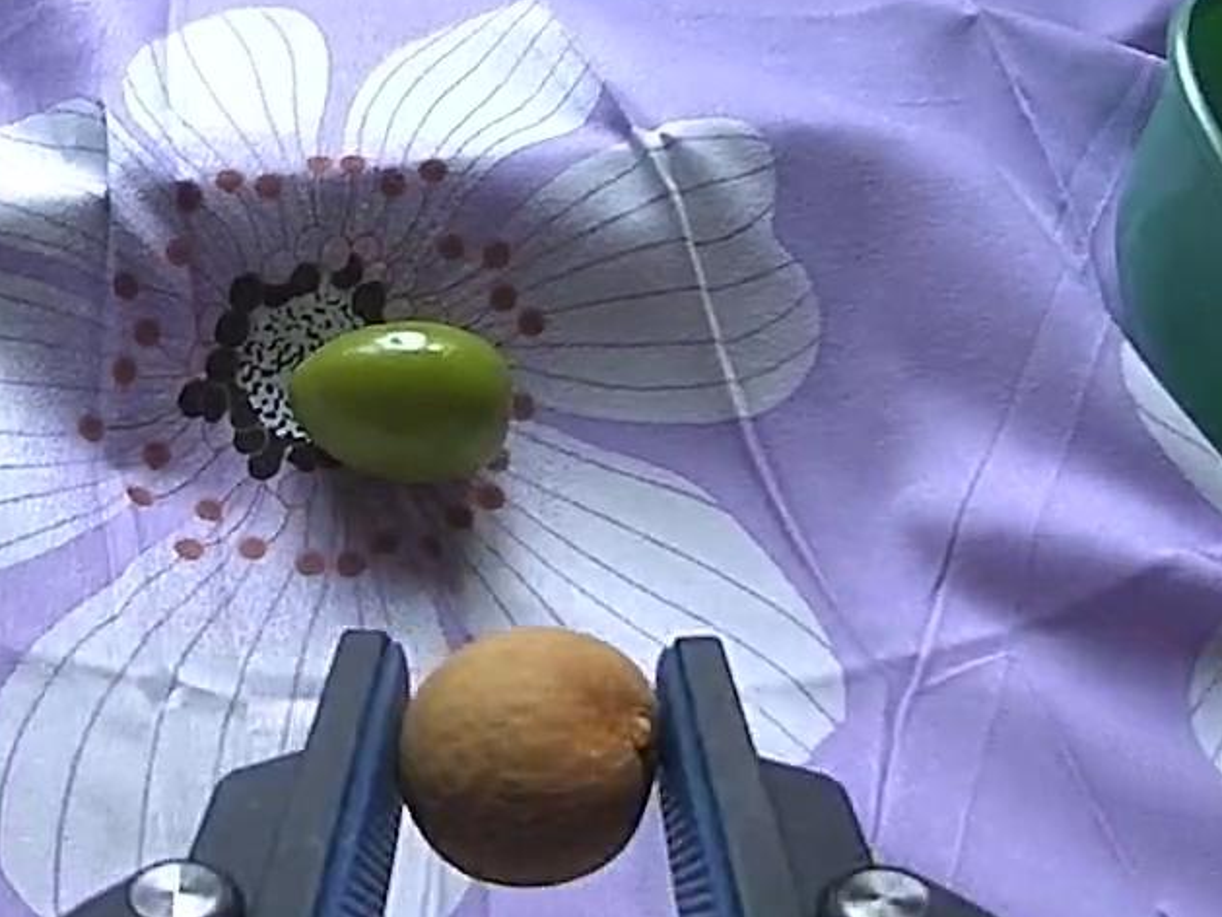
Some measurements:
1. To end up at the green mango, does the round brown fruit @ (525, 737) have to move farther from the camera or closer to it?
Farther.
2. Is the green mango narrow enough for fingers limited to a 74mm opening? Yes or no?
Yes.
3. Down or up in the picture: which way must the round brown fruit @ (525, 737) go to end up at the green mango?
Up.
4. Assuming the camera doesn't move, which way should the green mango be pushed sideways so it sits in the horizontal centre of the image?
Right.
